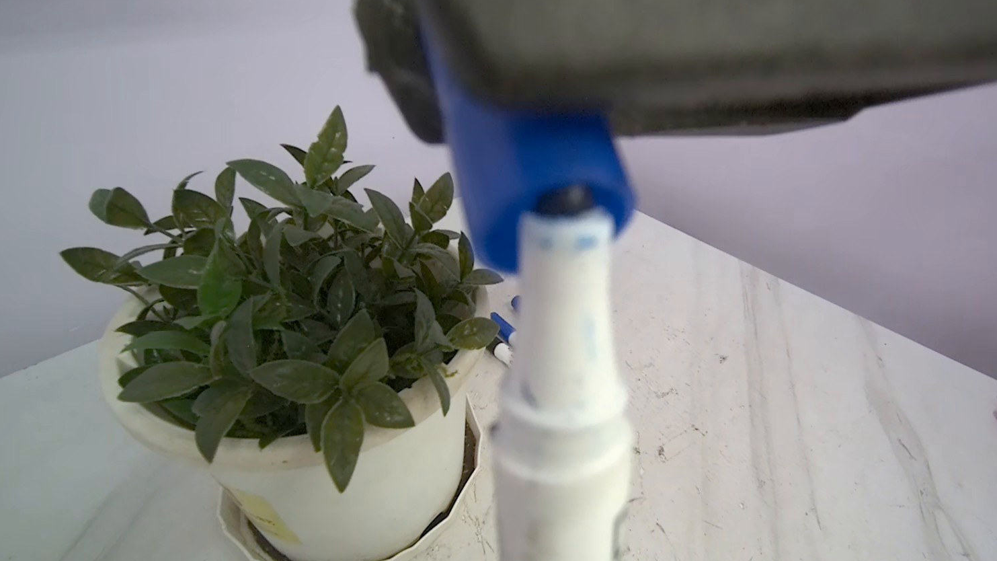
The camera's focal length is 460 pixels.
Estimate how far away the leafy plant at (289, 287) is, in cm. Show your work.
Physical span ≈ 11.5 cm
Opposite edges: (237, 159), (358, 455)
Span in pixels = √((358 - 237)² + (455 - 159)²) = 320 px
Depth = focal length × physical span / span in pixels = 460 × 11.5 / 320 = 16.5 cm
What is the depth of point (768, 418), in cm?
40.3
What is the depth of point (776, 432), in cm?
39.2
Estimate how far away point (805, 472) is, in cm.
36.7
